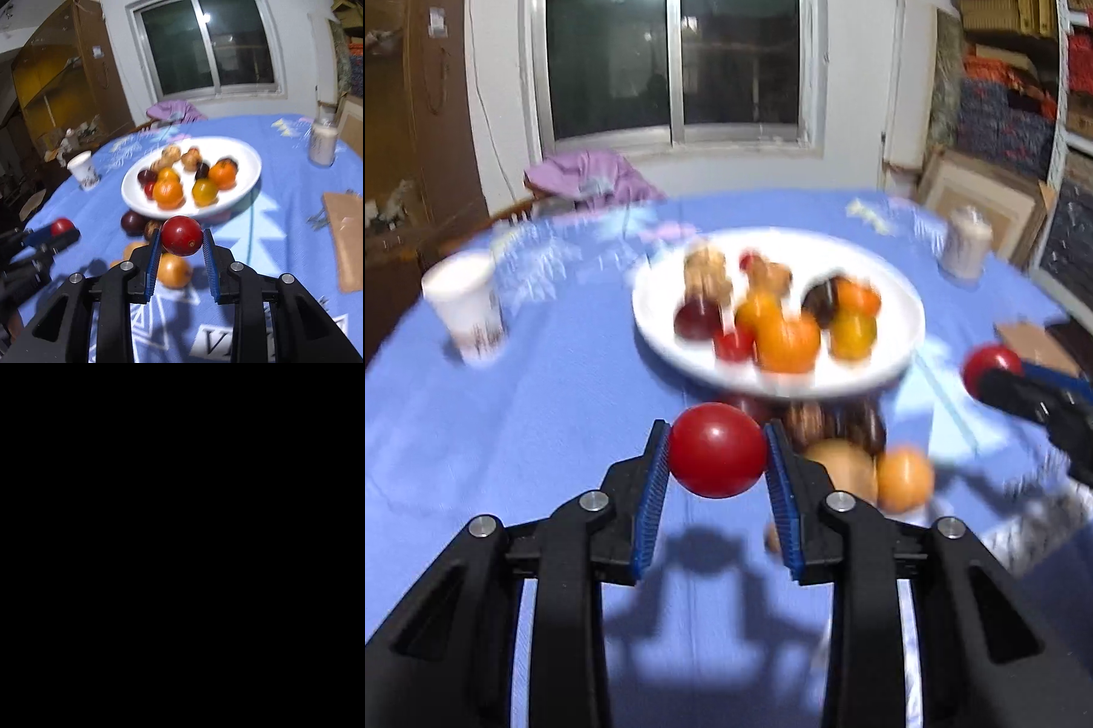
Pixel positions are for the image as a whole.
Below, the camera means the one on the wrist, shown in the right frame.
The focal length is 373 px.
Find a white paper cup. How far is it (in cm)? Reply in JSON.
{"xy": [464, 303], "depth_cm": 25.9}
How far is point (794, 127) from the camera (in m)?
1.390
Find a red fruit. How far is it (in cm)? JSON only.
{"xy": [717, 450], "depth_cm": 10.3}
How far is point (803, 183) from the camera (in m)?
1.428
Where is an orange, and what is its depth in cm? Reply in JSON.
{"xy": [904, 479], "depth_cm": 17.3}
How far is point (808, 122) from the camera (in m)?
1.358
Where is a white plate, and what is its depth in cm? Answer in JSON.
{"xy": [898, 336], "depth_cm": 29.2}
